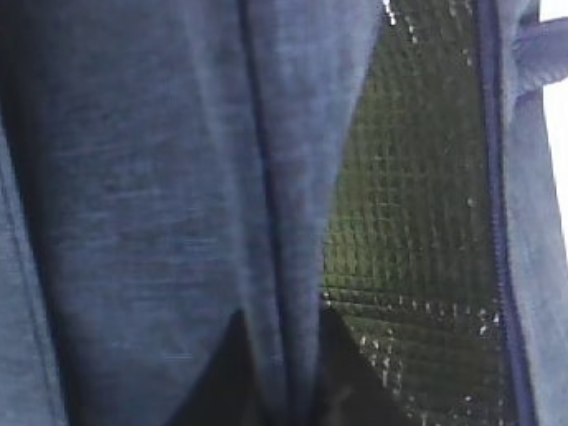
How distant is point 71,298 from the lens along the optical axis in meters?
0.131

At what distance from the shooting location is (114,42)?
0.113 metres

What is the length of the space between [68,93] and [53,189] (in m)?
0.016

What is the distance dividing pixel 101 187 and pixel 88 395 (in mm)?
36

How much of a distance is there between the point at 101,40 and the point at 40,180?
0.026 m

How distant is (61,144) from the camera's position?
12.3 cm

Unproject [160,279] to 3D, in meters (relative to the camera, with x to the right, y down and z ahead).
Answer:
(-0.018, 0.010, 0.122)

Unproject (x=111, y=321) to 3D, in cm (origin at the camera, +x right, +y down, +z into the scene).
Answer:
(-2.7, 1.7, 12.9)

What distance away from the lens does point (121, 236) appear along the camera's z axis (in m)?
0.124

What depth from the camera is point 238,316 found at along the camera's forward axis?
0.362ft

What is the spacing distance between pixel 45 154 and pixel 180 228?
0.026 meters

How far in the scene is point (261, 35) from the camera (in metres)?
0.093

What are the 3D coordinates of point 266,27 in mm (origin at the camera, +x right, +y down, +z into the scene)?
(-2, -22, 93)

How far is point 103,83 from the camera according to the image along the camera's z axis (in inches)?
4.59

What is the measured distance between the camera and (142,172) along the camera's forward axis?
11.9 centimetres

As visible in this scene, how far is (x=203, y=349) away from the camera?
0.399 feet

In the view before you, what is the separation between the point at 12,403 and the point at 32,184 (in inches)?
1.49
